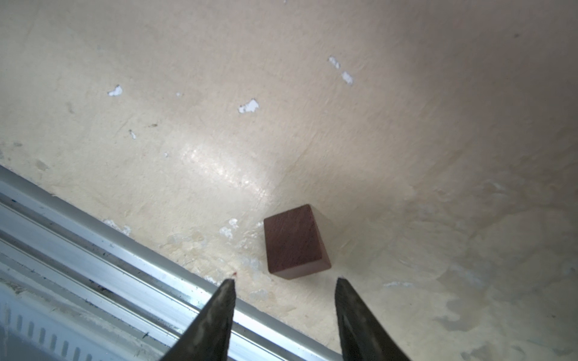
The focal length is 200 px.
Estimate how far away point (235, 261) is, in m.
0.131
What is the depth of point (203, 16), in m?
0.104
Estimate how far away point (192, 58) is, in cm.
10.9
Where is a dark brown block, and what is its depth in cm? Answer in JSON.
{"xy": [298, 257], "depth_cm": 10.3}
